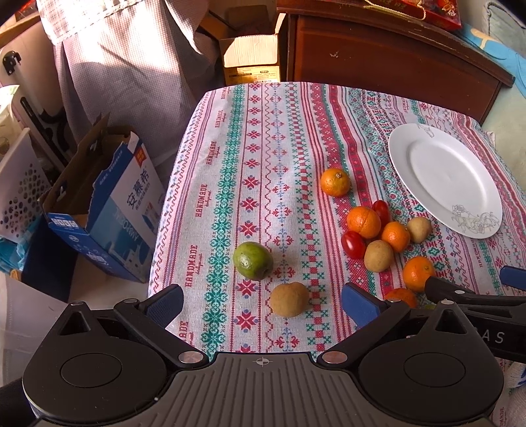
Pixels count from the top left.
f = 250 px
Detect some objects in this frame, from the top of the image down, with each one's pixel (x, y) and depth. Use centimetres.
1. brown cardboard box: [251, 58]; 43.7 cm
2. white plate: [442, 173]; 26.8 cm
3. blue cardboard box: [106, 204]; 37.1 cm
4. red cherry tomato: [381, 207]; 22.6 cm
5. brown round fruit: [419, 228]; 20.7 cm
6. red cherry tomato: [353, 245]; 20.7 cm
7. brown round fruit: [378, 257]; 19.2 cm
8. green round fruit: [252, 260]; 18.5 cm
9. brown round fruit: [405, 295]; 17.0 cm
10. brown round fruit: [291, 300]; 17.0 cm

